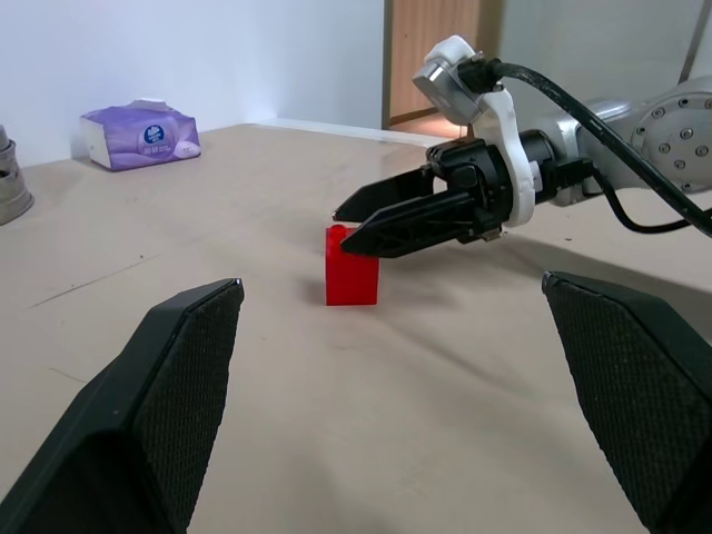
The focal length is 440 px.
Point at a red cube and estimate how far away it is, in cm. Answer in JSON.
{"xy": [349, 267], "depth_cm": 25.5}
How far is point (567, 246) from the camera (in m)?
0.339
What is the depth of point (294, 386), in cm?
20.4
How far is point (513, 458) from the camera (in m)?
0.167
